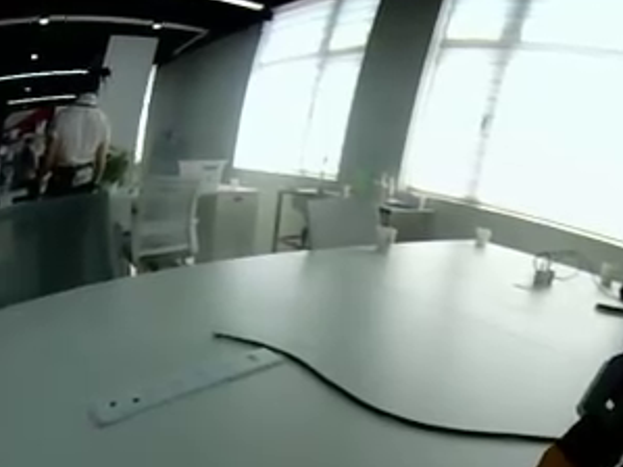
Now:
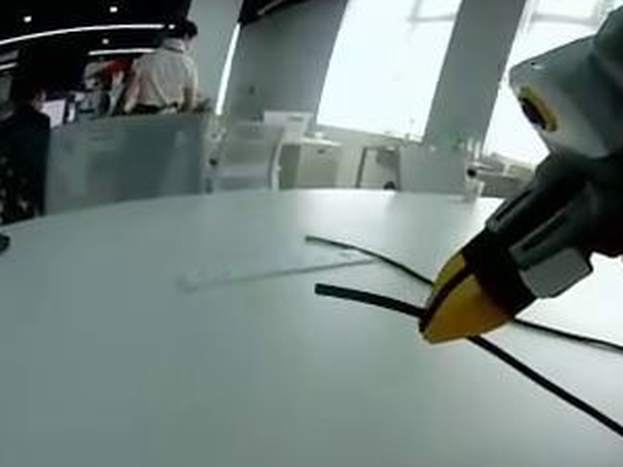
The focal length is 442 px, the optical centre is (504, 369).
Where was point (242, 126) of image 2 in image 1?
[158, 180]
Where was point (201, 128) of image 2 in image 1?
[110, 203]
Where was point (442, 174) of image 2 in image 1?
[355, 223]
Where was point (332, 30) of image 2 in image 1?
[245, 69]
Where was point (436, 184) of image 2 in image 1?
[349, 237]
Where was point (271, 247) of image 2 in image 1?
[182, 354]
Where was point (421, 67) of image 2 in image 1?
[333, 103]
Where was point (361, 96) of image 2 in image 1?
[275, 137]
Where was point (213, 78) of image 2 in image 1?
[130, 126]
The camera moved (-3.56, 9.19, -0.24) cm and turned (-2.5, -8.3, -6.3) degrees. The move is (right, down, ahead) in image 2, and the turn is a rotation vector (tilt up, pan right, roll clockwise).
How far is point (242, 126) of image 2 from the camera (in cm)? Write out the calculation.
In image 1: (158, 180)
Lens distortion: too large to triangulate
Depth by eye ≈ 234.8 cm
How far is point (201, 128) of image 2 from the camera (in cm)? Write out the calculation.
In image 1: (110, 203)
Lens distortion: too large to triangulate
Depth by eye ≈ 77.7 cm
